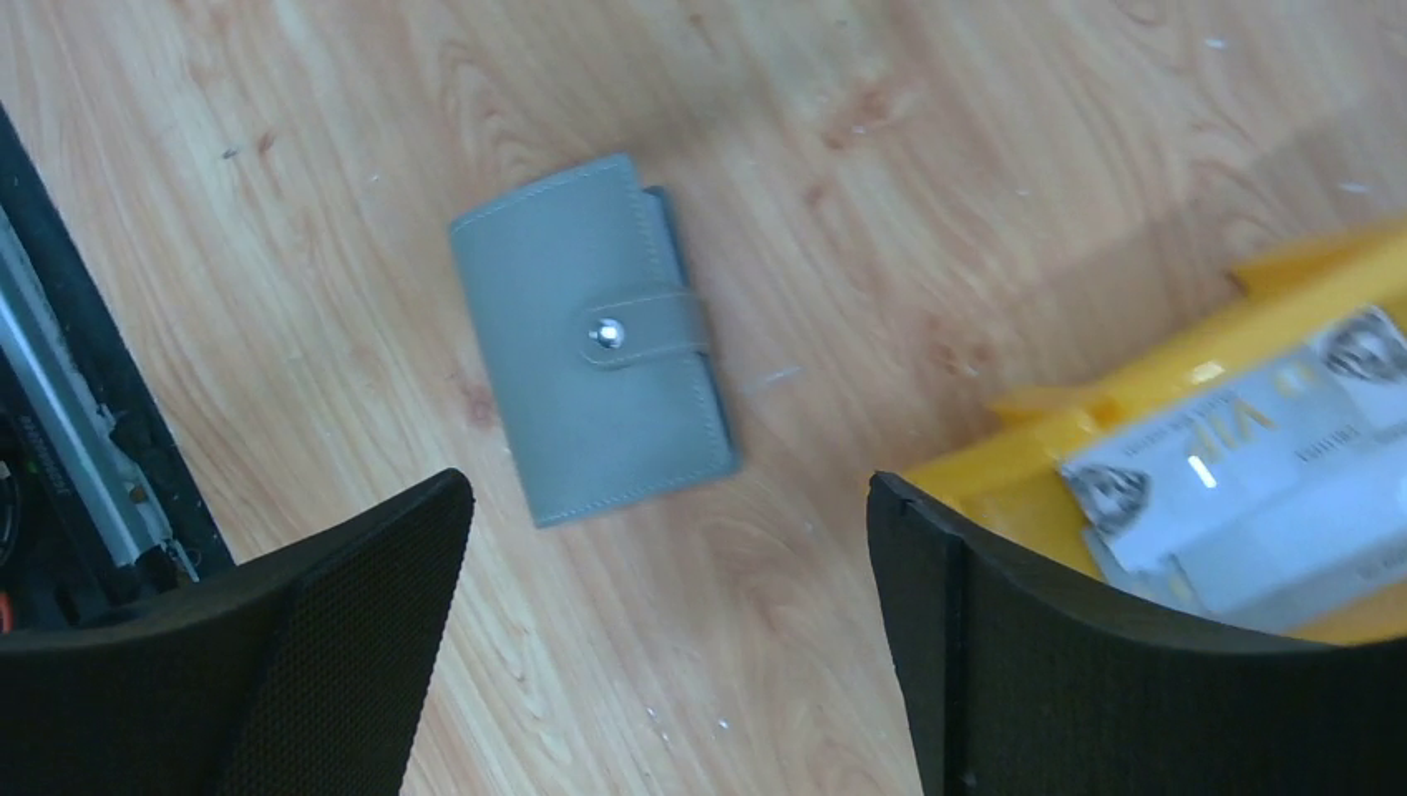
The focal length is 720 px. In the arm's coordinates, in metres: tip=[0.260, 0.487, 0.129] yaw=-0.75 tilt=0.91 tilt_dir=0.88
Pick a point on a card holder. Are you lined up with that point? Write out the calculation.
Card holder: pixel (583, 302)
Spot straight below the gripper: (695, 467)
Gap right in the picture ≈ -0.034 m
Gap up in the picture ≈ 0.050 m
Picture right, in the arm's axes = (cos(yaw), sin(yaw)) = (cos(-0.75), sin(-0.75)) = (0.732, -0.682)
Picture up, in the arm's axes = (-sin(yaw), cos(yaw)) = (0.682, 0.732)
Move = gap right × picture right + gap up × picture up = -0.034 × (0.732, -0.682) + 0.050 × (0.682, 0.732) = (0.009, 0.060) m
Goal = tip + move = (0.260, 0.487) + (0.009, 0.060) = (0.269, 0.547) m
Length of the move = √(0.009² + 0.060²) = 0.061 m
Lined up (within 0.02 m)? 0.061 ≥ 0.02, so no
